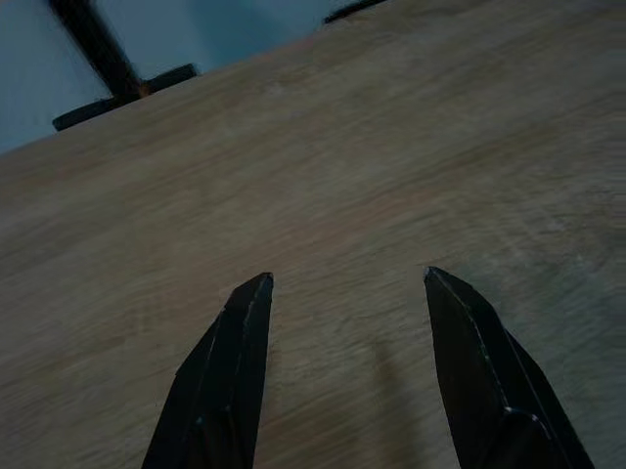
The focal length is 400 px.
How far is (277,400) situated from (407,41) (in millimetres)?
301

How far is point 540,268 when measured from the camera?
184 mm

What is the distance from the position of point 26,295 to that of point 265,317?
0.218 metres

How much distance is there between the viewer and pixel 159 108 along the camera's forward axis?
35.7 centimetres

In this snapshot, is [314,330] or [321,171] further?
[321,171]

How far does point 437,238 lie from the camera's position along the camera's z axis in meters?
0.207

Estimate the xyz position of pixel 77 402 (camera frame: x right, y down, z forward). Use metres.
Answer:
(-0.113, 0.082, 0.191)

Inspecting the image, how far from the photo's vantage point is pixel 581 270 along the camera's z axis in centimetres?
18.0

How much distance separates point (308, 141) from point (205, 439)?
23.9 centimetres

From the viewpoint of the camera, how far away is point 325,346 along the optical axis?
0.183 meters

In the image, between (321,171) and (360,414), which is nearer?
(360,414)

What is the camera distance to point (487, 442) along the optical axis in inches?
2.66

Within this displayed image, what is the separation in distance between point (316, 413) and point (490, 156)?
0.172 m

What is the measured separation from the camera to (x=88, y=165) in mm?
324

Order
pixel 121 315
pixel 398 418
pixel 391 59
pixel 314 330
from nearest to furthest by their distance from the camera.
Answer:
pixel 398 418 → pixel 314 330 → pixel 121 315 → pixel 391 59

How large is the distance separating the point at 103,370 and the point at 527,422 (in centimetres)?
19.9

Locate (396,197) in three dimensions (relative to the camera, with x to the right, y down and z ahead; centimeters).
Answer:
(4.7, -1.9, 23.1)

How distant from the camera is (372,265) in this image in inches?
8.09

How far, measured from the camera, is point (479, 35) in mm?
321

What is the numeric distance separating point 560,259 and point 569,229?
0.064 ft

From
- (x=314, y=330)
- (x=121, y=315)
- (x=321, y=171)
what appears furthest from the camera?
(x=321, y=171)

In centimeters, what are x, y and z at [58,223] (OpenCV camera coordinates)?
(-18.1, -0.5, 28.4)

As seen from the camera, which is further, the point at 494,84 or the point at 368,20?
the point at 368,20
